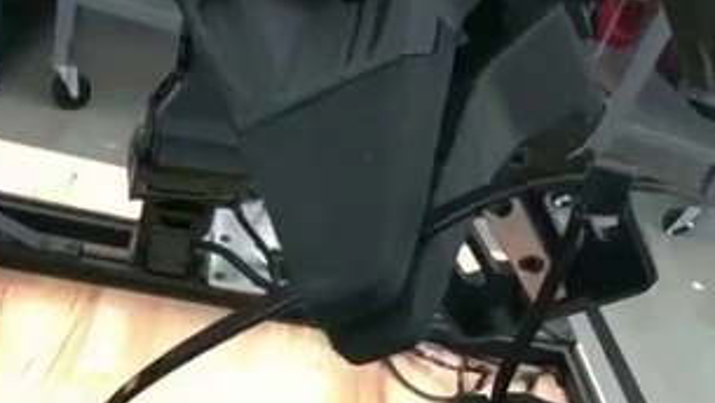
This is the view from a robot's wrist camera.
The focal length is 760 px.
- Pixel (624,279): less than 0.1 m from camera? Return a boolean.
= false
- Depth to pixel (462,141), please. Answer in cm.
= 12.9
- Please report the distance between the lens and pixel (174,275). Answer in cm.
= 62.5
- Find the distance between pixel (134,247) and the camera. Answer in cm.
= 62.2
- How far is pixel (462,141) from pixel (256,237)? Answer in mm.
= 551
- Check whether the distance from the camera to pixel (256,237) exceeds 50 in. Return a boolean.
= false
